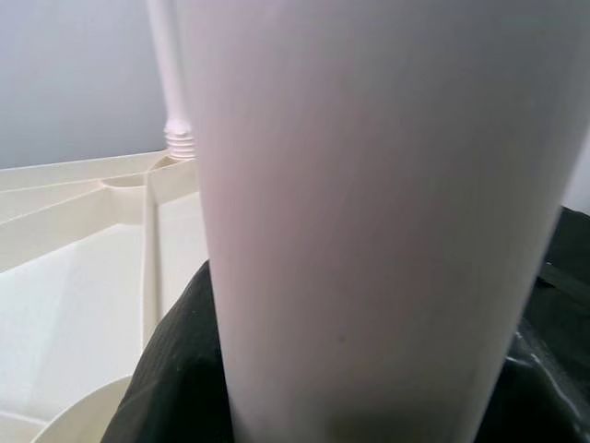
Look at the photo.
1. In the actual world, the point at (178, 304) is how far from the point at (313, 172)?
Approximately 3.8 cm.
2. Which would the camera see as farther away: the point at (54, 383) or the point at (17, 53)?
The point at (17, 53) is further away.
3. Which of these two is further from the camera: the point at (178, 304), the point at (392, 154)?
I think the point at (178, 304).
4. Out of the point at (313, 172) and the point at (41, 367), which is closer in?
The point at (313, 172) is closest.
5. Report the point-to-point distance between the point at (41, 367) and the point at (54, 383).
Roughly 1.4 cm.
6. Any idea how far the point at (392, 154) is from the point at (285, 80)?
I get 1.5 cm.
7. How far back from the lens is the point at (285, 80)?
Roughly 4.4 cm from the viewpoint.
